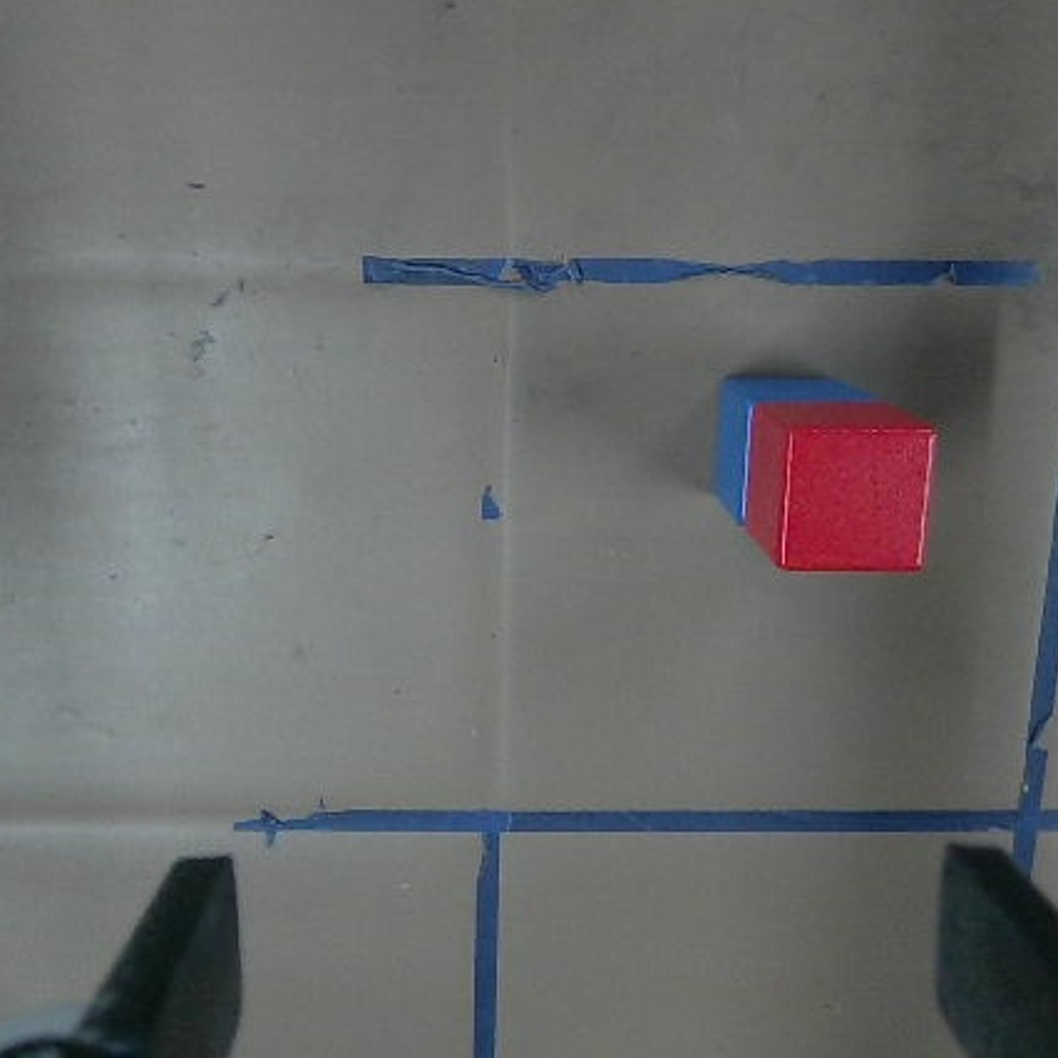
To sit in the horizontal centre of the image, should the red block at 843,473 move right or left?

Left

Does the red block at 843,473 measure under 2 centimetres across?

No

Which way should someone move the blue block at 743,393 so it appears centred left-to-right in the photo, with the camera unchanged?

Left

